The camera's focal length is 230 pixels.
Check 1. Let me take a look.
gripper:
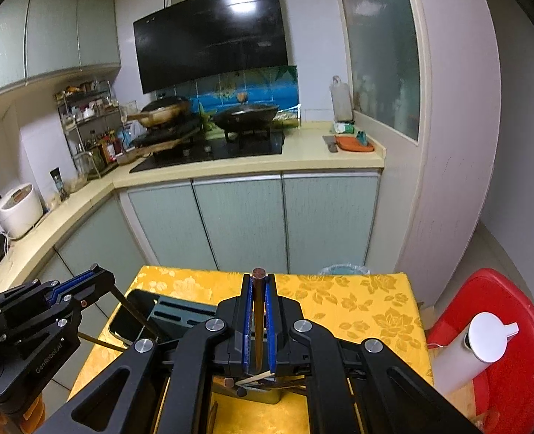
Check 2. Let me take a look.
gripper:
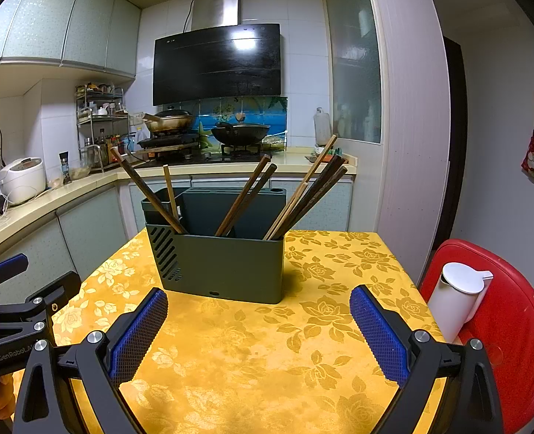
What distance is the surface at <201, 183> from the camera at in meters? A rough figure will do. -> 1.02 m
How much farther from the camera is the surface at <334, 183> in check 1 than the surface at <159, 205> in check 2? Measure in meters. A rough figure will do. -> 0.55 m
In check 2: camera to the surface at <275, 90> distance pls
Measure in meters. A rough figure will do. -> 1.24 m
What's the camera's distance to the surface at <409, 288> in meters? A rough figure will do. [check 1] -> 0.40 m
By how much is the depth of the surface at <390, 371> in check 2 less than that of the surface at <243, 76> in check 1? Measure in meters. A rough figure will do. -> 1.05 m
